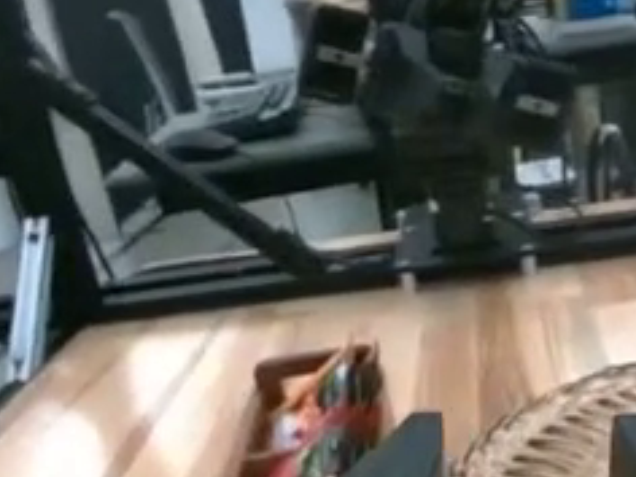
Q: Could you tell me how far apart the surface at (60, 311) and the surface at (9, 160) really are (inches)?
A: 5.6 inches
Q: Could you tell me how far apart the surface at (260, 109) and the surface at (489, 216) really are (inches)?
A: 22.9 inches
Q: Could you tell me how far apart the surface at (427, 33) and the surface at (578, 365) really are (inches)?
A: 9.8 inches
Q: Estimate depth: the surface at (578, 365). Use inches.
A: 22.3 inches
